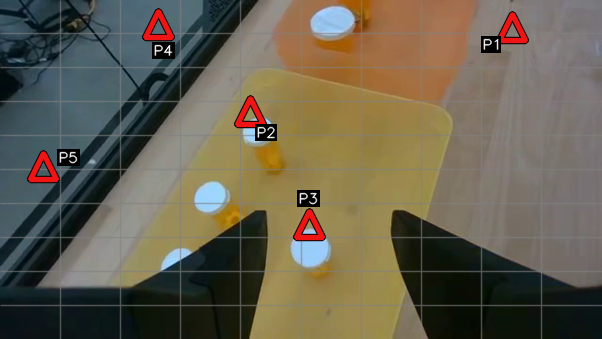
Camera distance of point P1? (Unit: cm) The depth of point P1 is 35.8 centimeters.
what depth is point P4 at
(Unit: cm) Measured from the camera, point P4 is 190.6 centimeters away.
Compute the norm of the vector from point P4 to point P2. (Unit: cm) The real-world distance between point P4 and point P2 is approximately 198.0 centimeters.
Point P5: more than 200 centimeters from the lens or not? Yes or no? No.
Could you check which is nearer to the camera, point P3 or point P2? Between point P3 and point P2, the lens is nearest to point P3.
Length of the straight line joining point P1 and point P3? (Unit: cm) Going straight from point P1 to point P3 covers 33.6 centimeters.
